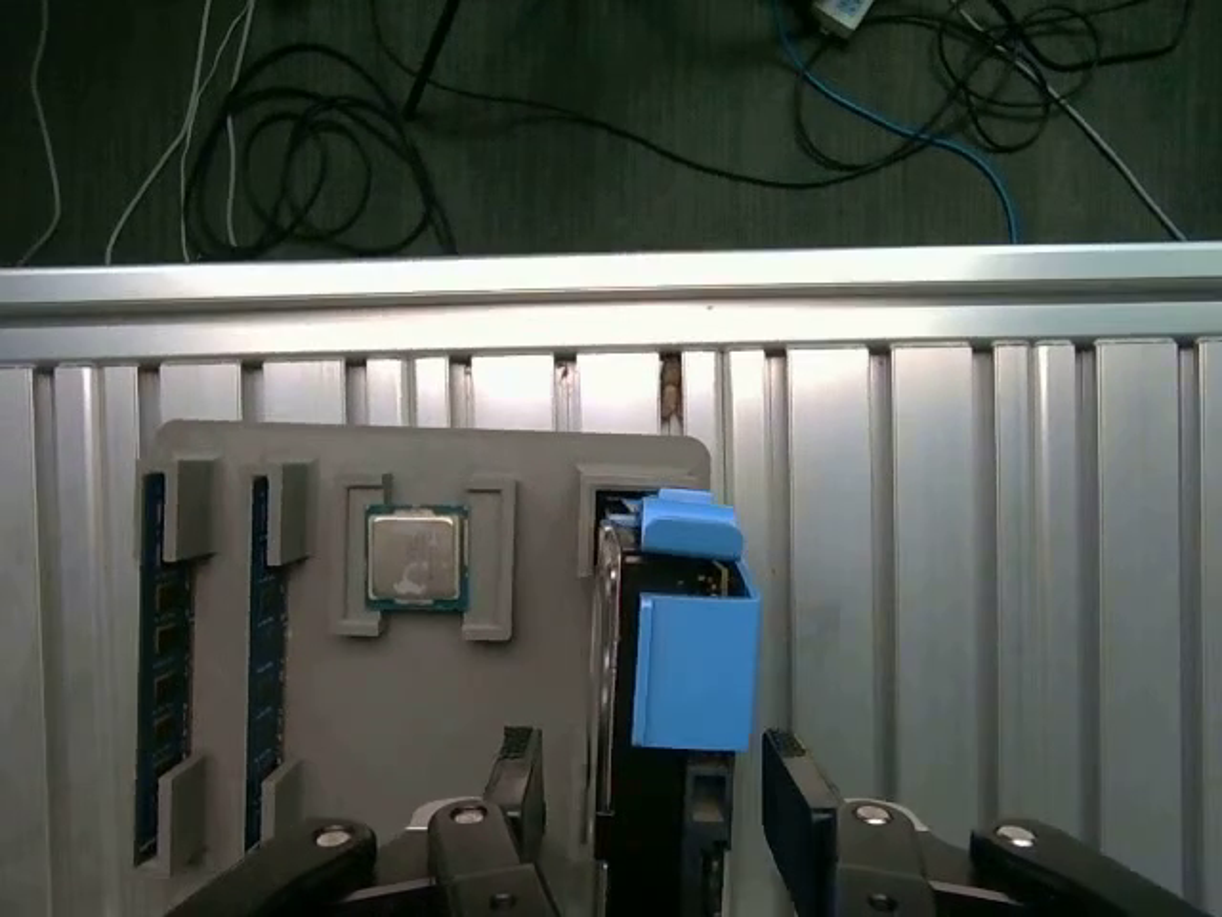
Relative to the processor chip, the disk is on the right in the image.
the processor chip is the destination; in depth from the camera, the disk goes farther
the depth move for the disk to reach the grey holder tray seen at (430,717), relative to the camera, is farther
